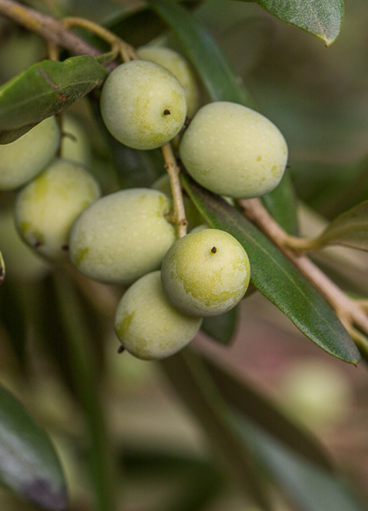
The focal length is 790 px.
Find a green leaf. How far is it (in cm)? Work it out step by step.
Position in the image: (277, 276)
Edges: (185, 175), (356, 363)
Span in pixels = sqrt((356 - 185)^2 + (363 - 175)^2) = 254 px
Real span ≈ 5.0 cm
Depth = focal length * real span / span in pixels = 790 * 5.0 / 254 = 15.6 cm
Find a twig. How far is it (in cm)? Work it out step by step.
Position in the image: (175, 189)
Edges: (167, 143), (184, 235)
Span in pixels = sqrt((184 - 167)^2 + (235 - 143)^2) = 94 px
Real span ≈ 1.8 cm
Depth = focal length * real span / span in pixels = 790 * 1.8 / 94 = 15.1 cm
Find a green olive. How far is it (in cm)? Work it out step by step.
Position in the image: (142, 104)
Edges: (120, 65), (164, 143)
Span in pixels = sqrt((164 - 120)^2 + (143 - 65)^2) = 90 px
Real span ≈ 1.7 cm
Depth = focal length * real span / span in pixels = 790 * 1.7 / 90 = 14.9 cm
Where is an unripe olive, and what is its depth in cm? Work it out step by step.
Position in the image: (123, 235)
Edges: (75, 265), (170, 205)
Span in pixels = sqrt((170 - 75)^2 + (265 - 205)^2) = 112 px
Real span ≈ 2.2 cm
Depth = focal length * real span / span in pixels = 790 * 2.2 / 112 = 15.5 cm
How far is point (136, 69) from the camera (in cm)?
14.6
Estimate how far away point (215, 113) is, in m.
0.153
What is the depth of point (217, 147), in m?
0.151
